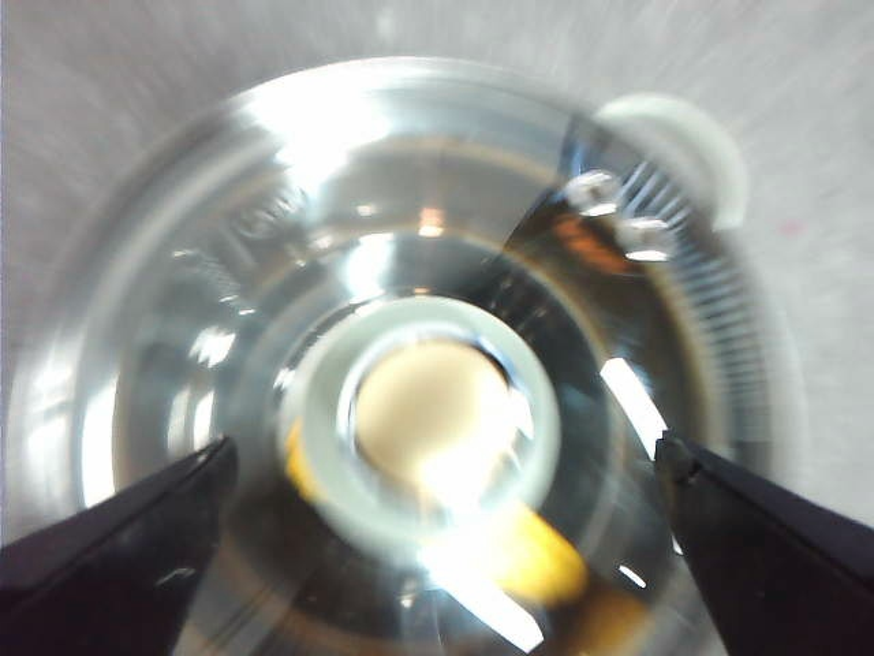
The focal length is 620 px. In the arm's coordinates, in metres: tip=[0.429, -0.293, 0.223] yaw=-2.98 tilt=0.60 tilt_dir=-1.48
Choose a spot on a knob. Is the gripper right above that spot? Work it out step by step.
Knob: pixel (425, 421)
Where the gripper would land: (443, 457)
Offset right in the image ≈ -0.005 m
Offset up in the image ≈ 0.008 m
Image right, in the arm's axes = (cos(yaw), sin(yaw)) = (cos(-2.98), sin(-2.98)) = (-0.987, -0.161)
Image up, in the arm's axes = (-sin(yaw), cos(yaw)) = (0.161, -0.987)
Move = offset right × image right + offset up × image up = -0.005 × (-0.987, -0.161) + 0.008 × (0.161, -0.987) = (0.006, -0.007) m
New position = tip + move = (0.429, -0.293) + (0.006, -0.007) = (0.435, -0.300) m
Length of the move = √(0.006² + (-0.007)²) = 0.009 m
Lined up (within 0.02 m)? 0.009 < 0.02, so yes
